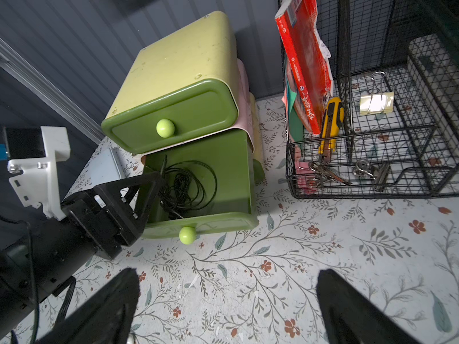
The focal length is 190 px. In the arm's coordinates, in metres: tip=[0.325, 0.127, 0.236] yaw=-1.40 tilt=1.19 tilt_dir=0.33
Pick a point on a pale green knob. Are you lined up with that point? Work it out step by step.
Pale green knob: at (164, 127)
Spot straight below the gripper: (294, 318)
Error right in the image ≈ -0.106 m
Error up in the image ≈ 0.185 m
Image right, in the arm's axes = (cos(yaw), sin(yaw)) = (cos(-1.40), sin(-1.40)) = (0.170, -0.985)
Image up, in the arm's axes = (-sin(yaw), cos(yaw)) = (0.985, 0.170)
Move = error right × image right + error up × image up = -0.106 × (0.170, -0.985) + 0.185 × (0.985, 0.170) = (0.164, 0.136) m
Target = tip + move = (0.325, 0.127) + (0.164, 0.136) = (0.489, 0.263) m
Length of the move = √(0.164² + 0.136²) = 0.213 m
Lined up (within 0.02 m)? 0.213 ≥ 0.02, so no
